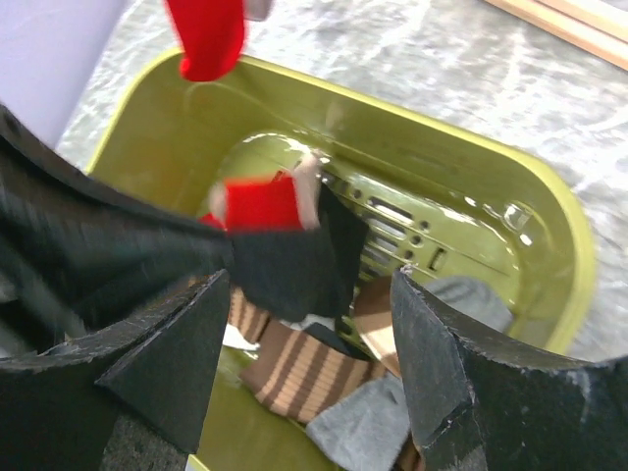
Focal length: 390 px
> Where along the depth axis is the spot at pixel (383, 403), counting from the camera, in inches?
12.2 inches
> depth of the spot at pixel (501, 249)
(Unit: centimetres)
34.2 centimetres
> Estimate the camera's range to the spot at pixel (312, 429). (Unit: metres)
0.326 metres
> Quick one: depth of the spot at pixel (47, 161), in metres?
0.156 metres
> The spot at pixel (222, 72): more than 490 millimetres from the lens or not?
No
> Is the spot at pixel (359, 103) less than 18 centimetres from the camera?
No
